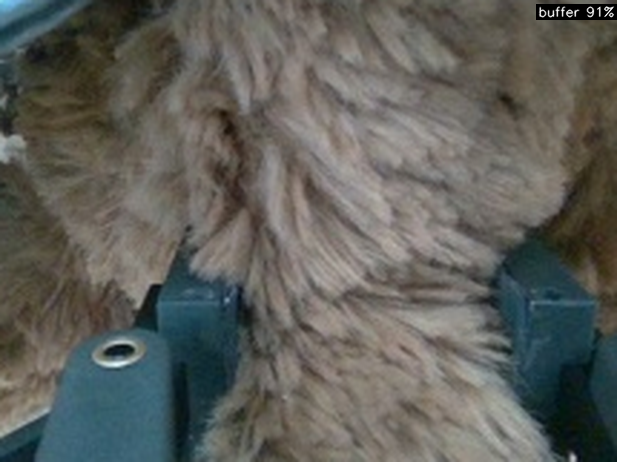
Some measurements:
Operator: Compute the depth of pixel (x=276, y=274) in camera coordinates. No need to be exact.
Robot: 8 centimetres
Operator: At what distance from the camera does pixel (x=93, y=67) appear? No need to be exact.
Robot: 8 centimetres
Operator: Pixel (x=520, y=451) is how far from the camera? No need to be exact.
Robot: 7 centimetres
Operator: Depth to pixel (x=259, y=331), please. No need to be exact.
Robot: 8 centimetres
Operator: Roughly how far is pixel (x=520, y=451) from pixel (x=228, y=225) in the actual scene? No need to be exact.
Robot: 4 centimetres
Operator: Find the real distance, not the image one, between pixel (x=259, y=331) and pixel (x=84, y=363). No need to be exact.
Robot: 2 centimetres
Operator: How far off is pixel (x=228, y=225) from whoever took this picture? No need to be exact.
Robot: 8 centimetres
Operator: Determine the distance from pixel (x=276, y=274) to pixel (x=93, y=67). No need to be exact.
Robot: 4 centimetres
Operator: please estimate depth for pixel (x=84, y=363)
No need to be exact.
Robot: 7 centimetres
